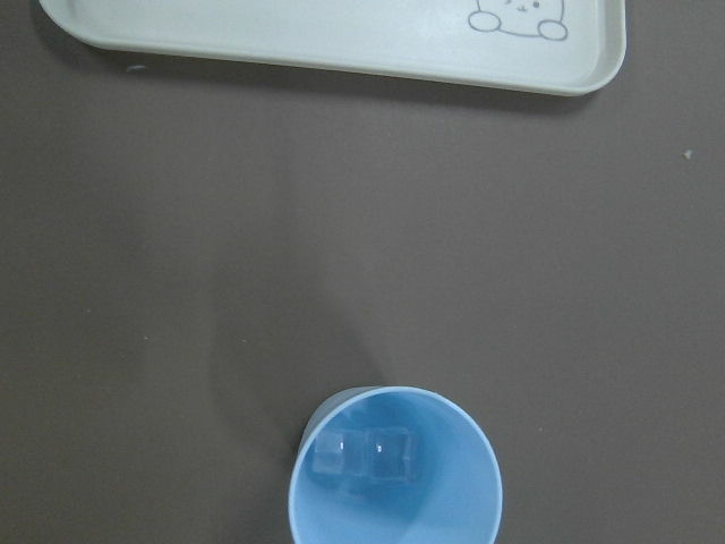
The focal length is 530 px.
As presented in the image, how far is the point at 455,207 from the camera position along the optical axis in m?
0.282

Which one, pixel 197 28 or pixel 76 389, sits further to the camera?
pixel 197 28

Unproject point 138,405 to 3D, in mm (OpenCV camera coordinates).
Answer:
(-106, 62, 248)

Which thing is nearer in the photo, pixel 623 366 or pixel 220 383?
pixel 220 383

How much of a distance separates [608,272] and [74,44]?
11.93 inches

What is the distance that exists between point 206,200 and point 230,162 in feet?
0.074

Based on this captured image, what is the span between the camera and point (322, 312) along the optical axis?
26.6 cm

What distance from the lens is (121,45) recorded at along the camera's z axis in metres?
0.253

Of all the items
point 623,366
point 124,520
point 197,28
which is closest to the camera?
point 124,520

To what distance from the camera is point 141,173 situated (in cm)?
25.7

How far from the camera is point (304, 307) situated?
0.265m

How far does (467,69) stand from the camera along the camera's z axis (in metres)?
0.288

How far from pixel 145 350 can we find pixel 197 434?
0.047 m

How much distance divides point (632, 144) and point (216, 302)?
248 millimetres

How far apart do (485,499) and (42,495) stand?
0.197 m

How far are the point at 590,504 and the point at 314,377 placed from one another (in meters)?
0.164

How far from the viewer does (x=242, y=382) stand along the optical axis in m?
0.257

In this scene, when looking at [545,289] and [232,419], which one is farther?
[545,289]

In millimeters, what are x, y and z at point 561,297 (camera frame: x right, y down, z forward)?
(109, 13, 288)

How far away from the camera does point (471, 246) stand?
282 mm

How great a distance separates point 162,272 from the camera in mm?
255

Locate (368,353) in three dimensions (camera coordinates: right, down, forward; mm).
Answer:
(3, 40, 268)

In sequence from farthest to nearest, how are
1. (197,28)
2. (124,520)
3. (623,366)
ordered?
(623,366), (197,28), (124,520)
